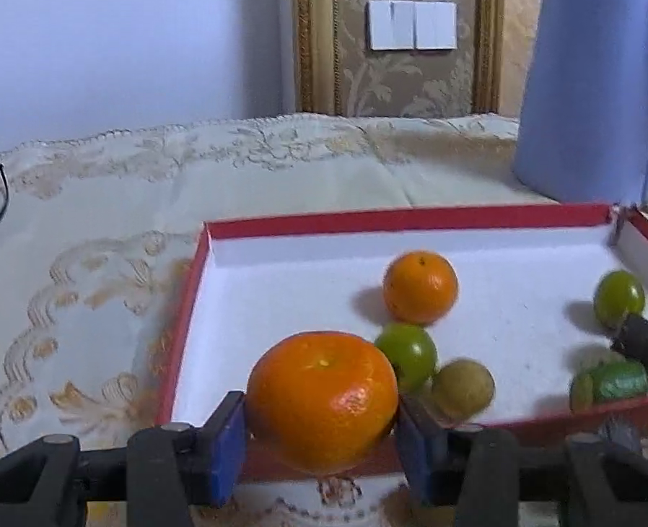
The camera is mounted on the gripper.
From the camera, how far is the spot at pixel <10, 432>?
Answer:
Close to 23.2 cm.
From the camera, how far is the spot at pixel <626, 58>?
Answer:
Close to 38.2 cm.
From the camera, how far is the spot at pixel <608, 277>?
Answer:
Close to 29.3 cm.
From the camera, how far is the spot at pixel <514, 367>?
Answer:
Close to 27.4 cm.
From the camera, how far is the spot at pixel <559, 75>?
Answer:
Close to 42.3 cm.
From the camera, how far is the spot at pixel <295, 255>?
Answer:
Close to 36.2 cm.
